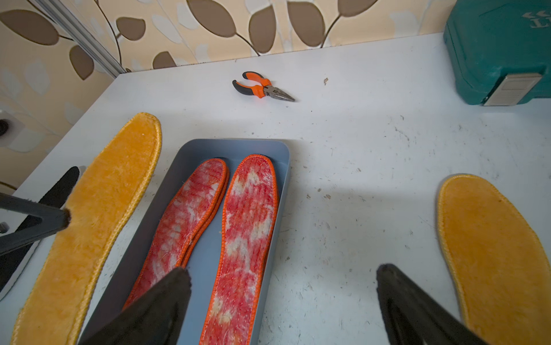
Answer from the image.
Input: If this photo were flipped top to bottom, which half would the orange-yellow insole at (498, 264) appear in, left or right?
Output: right
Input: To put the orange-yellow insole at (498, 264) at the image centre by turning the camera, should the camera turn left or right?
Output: right
